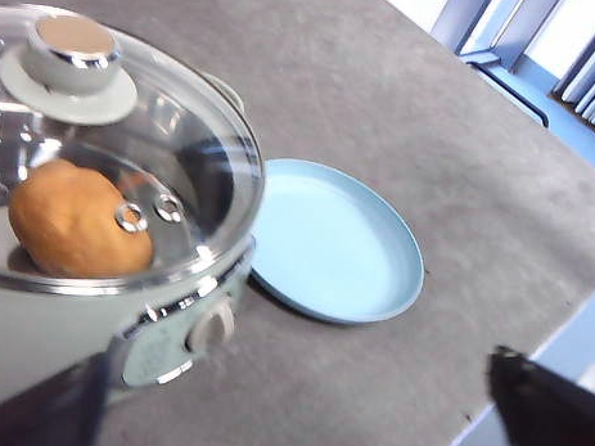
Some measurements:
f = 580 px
The horizontal offset in the image from the tool tip to the potato at column 79, row 219 is 0.128 m to the left.
From where the picture was taken, the potato at column 79, row 219 is about 0.336 m away.
